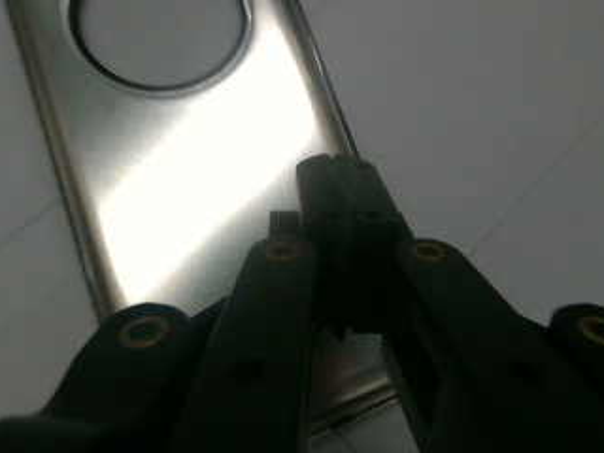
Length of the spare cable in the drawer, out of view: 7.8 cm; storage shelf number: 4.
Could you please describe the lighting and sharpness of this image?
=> Dim, with bright glare; slightly blurry
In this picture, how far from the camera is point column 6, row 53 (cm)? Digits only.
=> 12.0
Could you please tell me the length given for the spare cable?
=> The spare cable's length is given as 7.8 cm.
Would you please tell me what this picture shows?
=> A dark robotic gripper with closed fingers is over a shiny, silver metal object with a round opening, which lies on a pale surface with thin lines.
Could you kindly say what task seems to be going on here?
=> Possibly gripping or positioning a metal object
